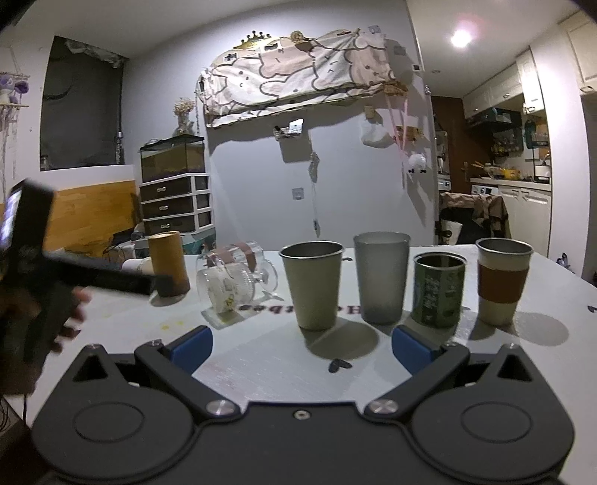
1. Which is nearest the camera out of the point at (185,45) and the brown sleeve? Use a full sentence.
Between the point at (185,45) and the brown sleeve, the one closer to the camera is the brown sleeve.
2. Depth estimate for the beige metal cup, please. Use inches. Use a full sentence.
The camera sees the beige metal cup at a depth of 12.7 inches.
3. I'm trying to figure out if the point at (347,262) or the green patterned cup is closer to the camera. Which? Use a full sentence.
Looking at the point at (347,262) and the green patterned cup, the camera sits closer to the green patterned cup.
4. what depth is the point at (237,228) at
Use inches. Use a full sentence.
The point at (237,228) lies at roughly 54.7 inches from the camera.
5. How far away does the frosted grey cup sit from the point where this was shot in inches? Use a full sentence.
The camera is separated from the frosted grey cup by 12.9 inches.
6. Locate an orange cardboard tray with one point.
The camera can't see the orange cardboard tray from here.
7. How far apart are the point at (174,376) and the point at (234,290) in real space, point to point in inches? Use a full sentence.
The point at (174,376) and the point at (234,290) are 13.3 inches apart.
